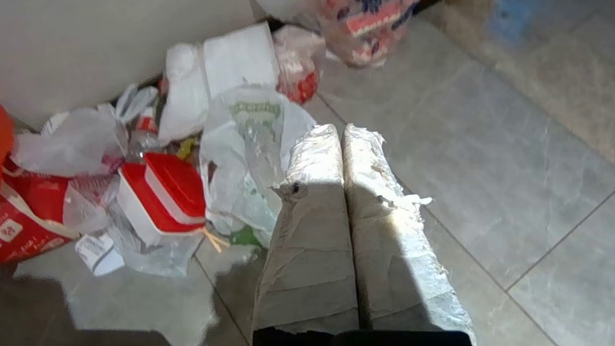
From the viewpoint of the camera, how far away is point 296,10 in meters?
0.905

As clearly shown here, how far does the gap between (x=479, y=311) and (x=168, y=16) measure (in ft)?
2.709

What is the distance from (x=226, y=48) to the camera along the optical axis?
81.0 centimetres

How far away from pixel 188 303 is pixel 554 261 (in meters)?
0.675

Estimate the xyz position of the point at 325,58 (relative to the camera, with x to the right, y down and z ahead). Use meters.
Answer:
(0.044, -0.281, 0.989)

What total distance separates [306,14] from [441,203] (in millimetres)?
517

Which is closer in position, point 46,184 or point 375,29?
point 46,184

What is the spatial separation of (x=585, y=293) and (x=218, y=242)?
2.219ft

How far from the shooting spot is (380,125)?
2.973 ft

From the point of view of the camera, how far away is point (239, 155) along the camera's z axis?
1.936ft

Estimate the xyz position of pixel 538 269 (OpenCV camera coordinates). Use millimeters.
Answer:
(424, 177, 745)

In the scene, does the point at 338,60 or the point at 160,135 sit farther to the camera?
the point at 338,60

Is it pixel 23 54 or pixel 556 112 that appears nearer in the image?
pixel 23 54

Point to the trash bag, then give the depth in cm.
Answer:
(246,155), 58.6 cm

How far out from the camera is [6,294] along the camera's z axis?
0.742 metres

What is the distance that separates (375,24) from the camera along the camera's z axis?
876 mm

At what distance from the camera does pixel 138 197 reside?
719mm

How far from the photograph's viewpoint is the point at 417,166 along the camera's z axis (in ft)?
2.765
